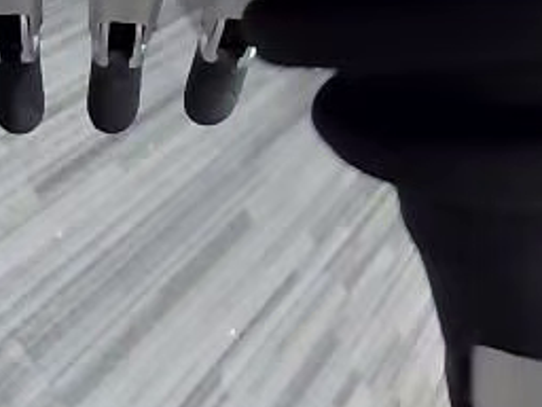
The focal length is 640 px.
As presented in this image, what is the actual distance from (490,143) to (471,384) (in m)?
0.061

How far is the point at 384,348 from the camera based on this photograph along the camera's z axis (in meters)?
1.080

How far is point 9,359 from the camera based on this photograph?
620mm

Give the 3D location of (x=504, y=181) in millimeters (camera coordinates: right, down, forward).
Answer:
(24, -2, 75)

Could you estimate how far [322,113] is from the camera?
3.77 inches

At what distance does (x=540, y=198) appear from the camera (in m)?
0.077

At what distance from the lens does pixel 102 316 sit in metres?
0.715

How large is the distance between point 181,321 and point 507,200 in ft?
2.446

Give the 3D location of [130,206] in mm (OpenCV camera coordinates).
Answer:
(-178, 3, 785)

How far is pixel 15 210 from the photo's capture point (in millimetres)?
669

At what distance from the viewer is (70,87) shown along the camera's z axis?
0.766m

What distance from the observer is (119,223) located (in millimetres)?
766

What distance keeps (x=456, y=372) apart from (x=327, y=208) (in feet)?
3.108

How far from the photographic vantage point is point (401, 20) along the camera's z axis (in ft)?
0.212

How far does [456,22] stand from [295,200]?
0.959m

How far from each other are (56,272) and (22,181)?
0.361ft

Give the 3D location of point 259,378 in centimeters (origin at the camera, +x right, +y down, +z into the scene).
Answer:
(-1.9, 23.3, 86.5)
